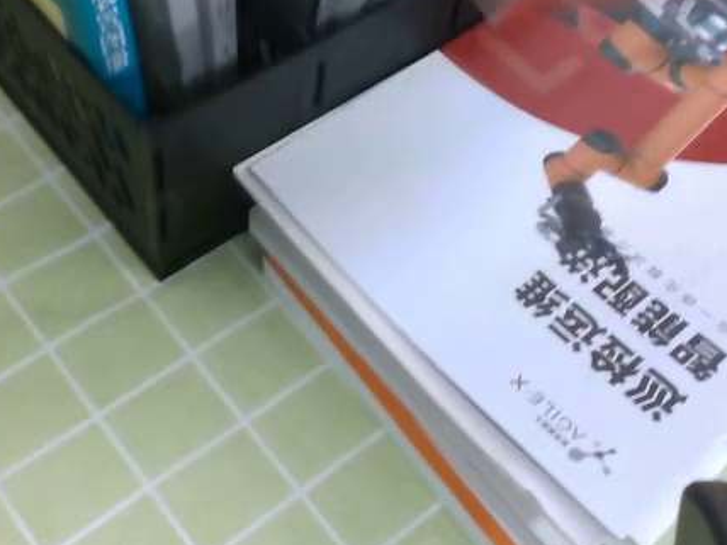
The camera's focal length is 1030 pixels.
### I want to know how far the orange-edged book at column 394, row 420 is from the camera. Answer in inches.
17.8

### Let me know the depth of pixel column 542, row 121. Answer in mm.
475

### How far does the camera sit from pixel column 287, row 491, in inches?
17.4

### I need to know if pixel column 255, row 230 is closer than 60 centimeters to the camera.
yep

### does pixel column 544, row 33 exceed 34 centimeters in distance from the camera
yep

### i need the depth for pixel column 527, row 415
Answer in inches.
15.4

